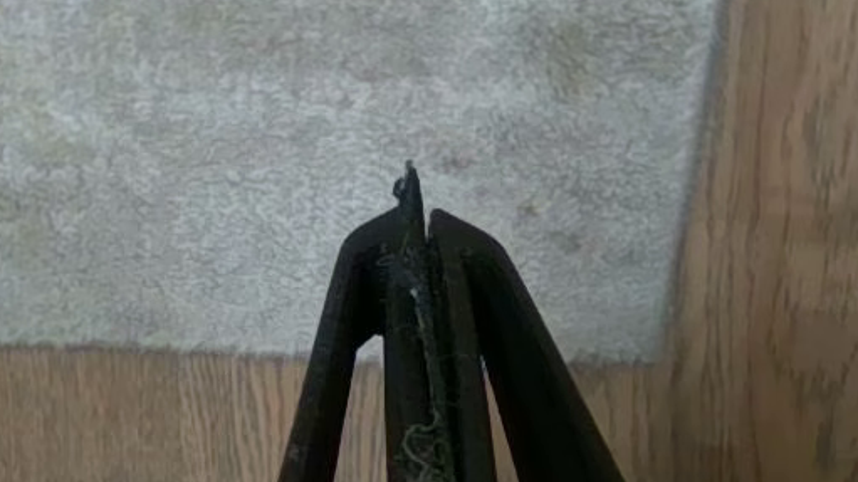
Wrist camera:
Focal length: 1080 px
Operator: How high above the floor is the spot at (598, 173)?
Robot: Approx. 1.6 centimetres.
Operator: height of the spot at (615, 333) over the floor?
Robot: Approx. 1.6 centimetres.
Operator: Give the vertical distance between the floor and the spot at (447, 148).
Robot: Approx. 1.6 centimetres.
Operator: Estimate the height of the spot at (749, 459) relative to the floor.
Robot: Approx. 0.0 centimetres.
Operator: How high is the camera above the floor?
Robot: Approx. 47.8 centimetres.
